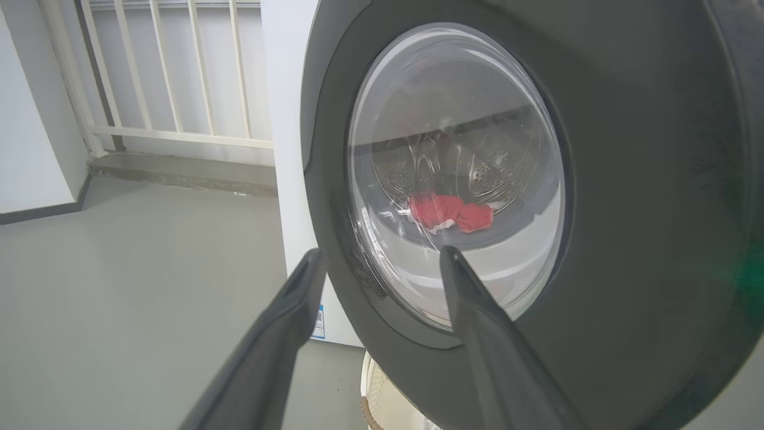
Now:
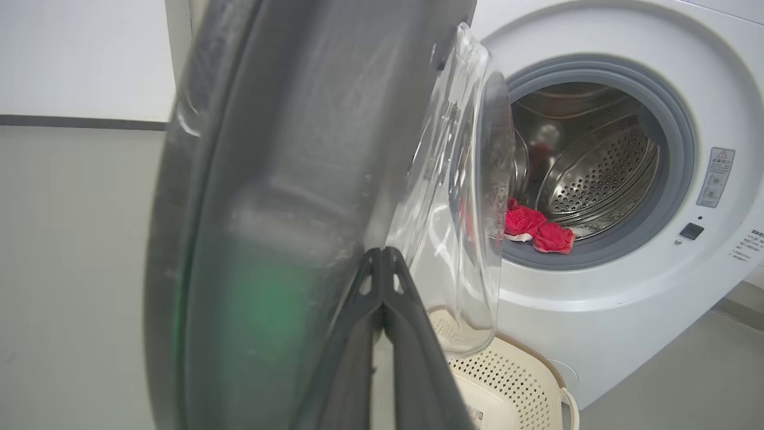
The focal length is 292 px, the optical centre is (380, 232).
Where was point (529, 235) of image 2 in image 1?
[451, 221]
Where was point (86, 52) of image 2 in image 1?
out of view
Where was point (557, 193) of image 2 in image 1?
[473, 178]
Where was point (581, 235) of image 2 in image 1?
[498, 208]
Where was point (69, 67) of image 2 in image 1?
out of view
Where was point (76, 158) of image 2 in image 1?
out of view
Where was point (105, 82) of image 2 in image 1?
out of view
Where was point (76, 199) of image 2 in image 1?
out of view
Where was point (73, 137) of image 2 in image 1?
out of view
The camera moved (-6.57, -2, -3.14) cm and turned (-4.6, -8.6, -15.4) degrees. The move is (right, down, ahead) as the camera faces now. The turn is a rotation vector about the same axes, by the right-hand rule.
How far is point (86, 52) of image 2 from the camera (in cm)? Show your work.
In image 1: out of view, so can't triangulate
Estimated depth: about 109.1 cm
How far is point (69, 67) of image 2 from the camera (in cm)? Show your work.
In image 1: out of view, so can't triangulate
Estimated depth: about 109.9 cm
